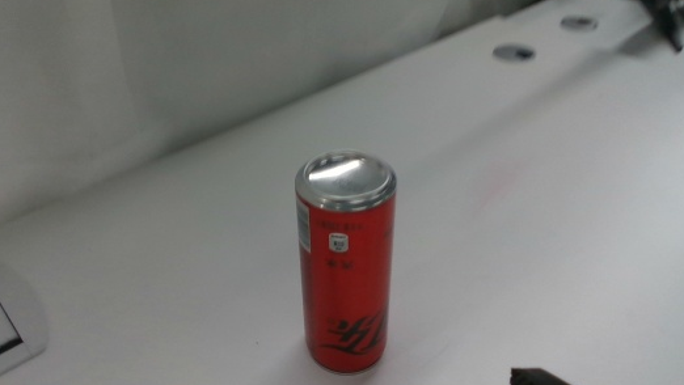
**Question:** depth of point (351, 219)
In mm, please.
**Answer:** 288 mm

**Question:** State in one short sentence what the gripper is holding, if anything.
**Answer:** The gripper does not appear to be holding anything.

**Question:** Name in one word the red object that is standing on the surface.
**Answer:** Can

**Question:** Checking: how far is the can near (345, 261) from my camera right now, in mm?
**Answer:** 309 mm

**Question:** How far away does point (519, 244) sit from the point where this was shot, in mm?
**Answer:** 458 mm

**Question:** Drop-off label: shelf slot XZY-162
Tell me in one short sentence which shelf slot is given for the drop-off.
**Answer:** The drop-off is shelf slot XZY-162.

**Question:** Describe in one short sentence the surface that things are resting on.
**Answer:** It is a smooth, flat white surface like a tabletop.

**Question:** Point (437, 335) to the can near (345, 261), how far, in mm?
**Answer:** 120 mm

